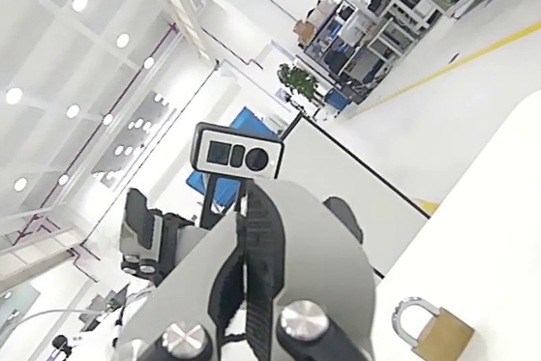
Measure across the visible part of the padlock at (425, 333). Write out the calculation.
Physical span ≈ 4.2 cm
Opposite edges: (413, 351), (444, 309)
Span in the image = √((444 - 413)² + (351 - 309)²) = 52 px
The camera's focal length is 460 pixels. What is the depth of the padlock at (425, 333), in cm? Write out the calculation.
Distance = focal length × physical span / span in the image = 460 × 4.2 / 52 = 37.2 cm
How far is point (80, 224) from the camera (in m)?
6.86
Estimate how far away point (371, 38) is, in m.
5.72
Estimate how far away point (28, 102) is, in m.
5.50
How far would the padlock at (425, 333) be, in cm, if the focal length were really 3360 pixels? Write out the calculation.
Distance = focal length × physical span / span in the image = 3360 × 4.2 / 52 = 271.4 cm
